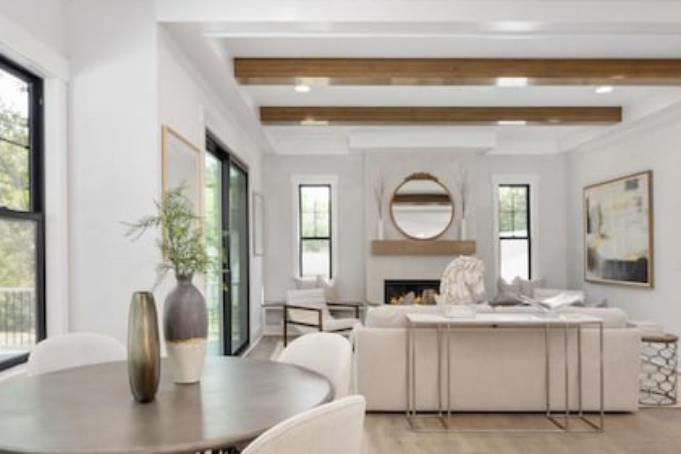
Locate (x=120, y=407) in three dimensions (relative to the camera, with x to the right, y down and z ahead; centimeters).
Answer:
(-68, 56, 161)

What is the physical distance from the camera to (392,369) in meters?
3.97

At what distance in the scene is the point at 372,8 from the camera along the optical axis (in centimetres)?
335

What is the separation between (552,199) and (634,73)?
3.43 m

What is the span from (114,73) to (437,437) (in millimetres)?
3005

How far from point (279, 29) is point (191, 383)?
2301 mm

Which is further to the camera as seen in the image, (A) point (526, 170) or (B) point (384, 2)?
(A) point (526, 170)

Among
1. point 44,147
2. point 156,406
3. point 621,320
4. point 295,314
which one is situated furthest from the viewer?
point 295,314

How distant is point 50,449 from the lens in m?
1.25

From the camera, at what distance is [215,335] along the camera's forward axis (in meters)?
5.02

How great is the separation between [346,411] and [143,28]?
275 cm

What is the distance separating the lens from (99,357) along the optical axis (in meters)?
2.47

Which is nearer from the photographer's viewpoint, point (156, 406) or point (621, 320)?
point (156, 406)

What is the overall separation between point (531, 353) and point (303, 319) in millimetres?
2803

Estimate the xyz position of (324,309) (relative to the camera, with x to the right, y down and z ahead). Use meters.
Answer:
(-0.20, 0.94, 6.20)

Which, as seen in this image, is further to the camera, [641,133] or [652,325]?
[641,133]

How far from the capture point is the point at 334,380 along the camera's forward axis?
2101 millimetres

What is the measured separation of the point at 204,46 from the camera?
3.64m

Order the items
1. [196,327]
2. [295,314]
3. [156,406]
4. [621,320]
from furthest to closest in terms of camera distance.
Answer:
[295,314]
[621,320]
[196,327]
[156,406]

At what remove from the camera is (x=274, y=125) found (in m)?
6.30

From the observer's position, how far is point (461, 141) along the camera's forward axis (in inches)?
291

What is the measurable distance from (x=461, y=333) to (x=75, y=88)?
3023mm

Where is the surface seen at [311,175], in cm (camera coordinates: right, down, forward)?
(-43, -72, 778)
